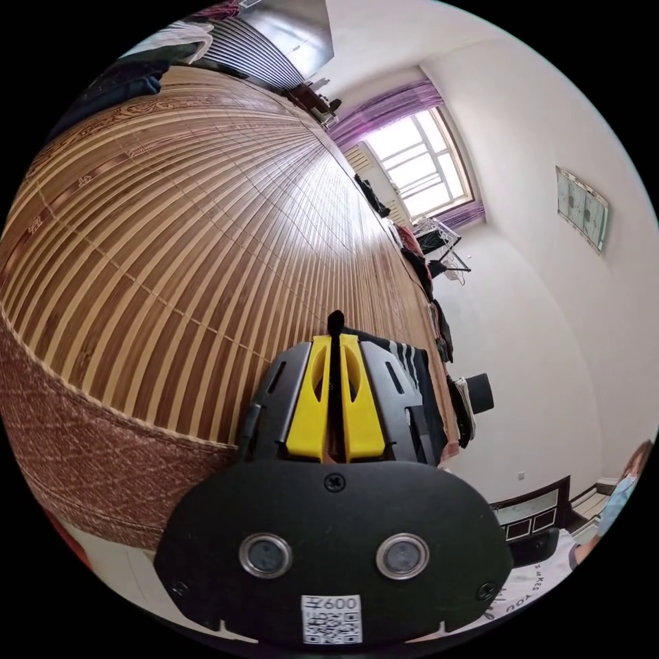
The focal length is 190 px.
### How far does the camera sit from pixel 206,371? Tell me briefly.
Seen from the camera, pixel 206,371 lies at a depth of 7 centimeters.

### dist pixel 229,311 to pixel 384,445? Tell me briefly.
The estimated distance from pixel 384,445 to pixel 229,311 is 9 centimeters.

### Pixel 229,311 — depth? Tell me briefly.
Looking through the camera, pixel 229,311 is about 9 centimeters away.

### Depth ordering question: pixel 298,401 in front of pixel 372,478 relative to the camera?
no

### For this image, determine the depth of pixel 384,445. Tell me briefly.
Seen from the camera, pixel 384,445 lies at a depth of 6 centimeters.

